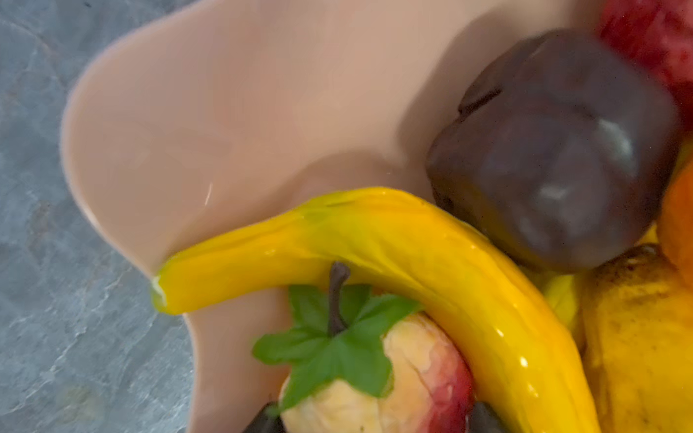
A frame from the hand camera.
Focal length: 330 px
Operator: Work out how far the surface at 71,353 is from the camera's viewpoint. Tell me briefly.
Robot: 14.8 cm, roughly.
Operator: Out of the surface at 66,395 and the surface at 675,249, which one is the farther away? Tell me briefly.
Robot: Probably the surface at 66,395.
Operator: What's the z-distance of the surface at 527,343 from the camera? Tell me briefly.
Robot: It's 7.4 cm away.
